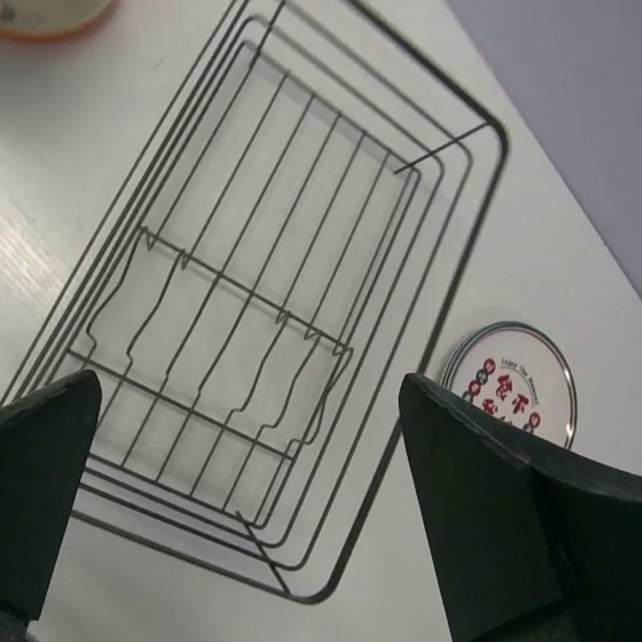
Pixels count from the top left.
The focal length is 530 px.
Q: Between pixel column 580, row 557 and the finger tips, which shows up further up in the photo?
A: The finger tips.
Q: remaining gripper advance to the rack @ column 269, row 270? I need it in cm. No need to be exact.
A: 25 cm.
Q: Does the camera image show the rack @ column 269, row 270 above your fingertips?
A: Yes.
